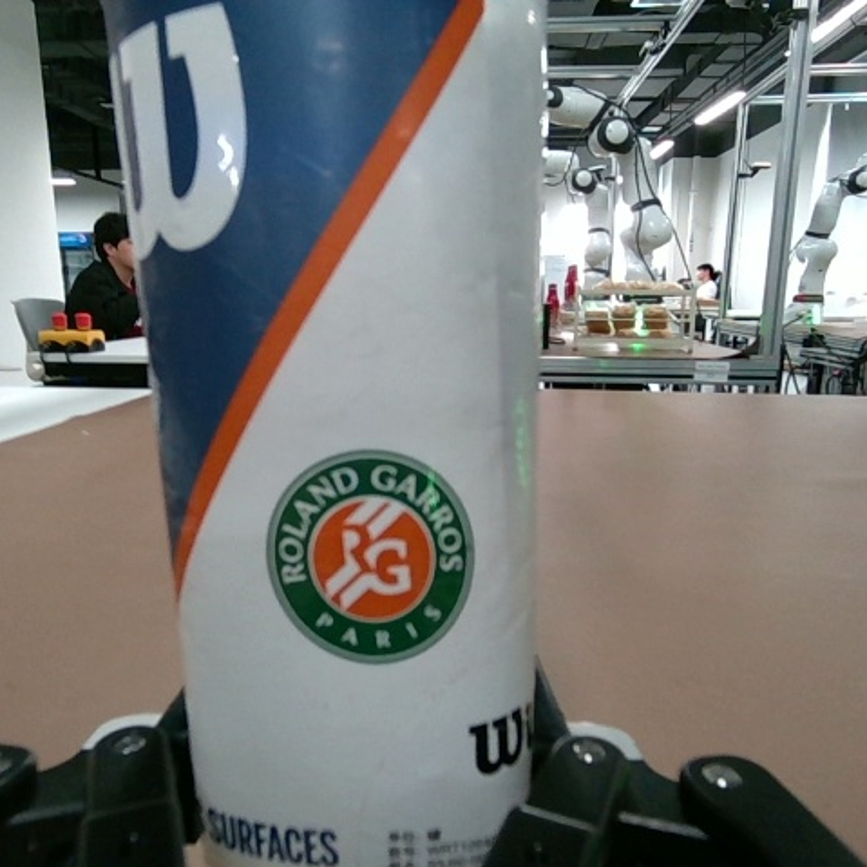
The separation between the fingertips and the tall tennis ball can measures 91 millimetres.
